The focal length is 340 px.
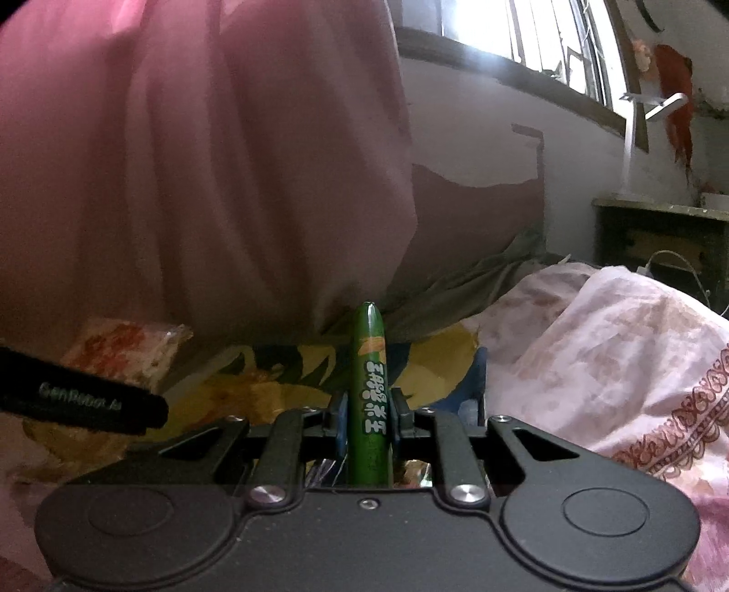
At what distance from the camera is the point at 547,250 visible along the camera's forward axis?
68.1 centimetres

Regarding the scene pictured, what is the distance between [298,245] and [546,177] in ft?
1.898

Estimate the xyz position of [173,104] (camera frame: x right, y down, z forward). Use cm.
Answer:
(-23.5, -25.0, 30.0)

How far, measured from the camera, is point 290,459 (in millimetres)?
68

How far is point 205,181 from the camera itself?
0.351 m

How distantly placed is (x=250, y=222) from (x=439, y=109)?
40.8 cm

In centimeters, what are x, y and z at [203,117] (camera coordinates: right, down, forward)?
(-19.8, -23.4, 32.0)

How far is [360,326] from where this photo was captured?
0.162m

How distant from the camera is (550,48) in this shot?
2.050ft

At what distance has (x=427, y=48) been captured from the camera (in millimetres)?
501

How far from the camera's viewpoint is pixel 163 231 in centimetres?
37.1

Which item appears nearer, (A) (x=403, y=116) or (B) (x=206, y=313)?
(A) (x=403, y=116)

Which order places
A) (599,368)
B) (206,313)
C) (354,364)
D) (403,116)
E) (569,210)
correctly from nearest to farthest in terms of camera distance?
(354,364) < (599,368) < (403,116) < (206,313) < (569,210)

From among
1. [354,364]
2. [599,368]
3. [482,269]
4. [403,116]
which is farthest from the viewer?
[482,269]

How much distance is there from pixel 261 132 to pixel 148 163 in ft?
0.494

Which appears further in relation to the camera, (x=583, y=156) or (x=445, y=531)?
(x=583, y=156)

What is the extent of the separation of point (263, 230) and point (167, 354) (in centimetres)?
26.8

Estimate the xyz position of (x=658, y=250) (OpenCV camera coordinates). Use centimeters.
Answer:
(64.9, -14.4, 54.9)

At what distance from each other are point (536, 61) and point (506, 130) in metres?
0.324

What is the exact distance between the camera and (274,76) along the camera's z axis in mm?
340

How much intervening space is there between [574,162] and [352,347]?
2.638ft

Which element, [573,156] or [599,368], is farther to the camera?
[573,156]

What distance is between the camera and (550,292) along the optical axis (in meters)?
0.413
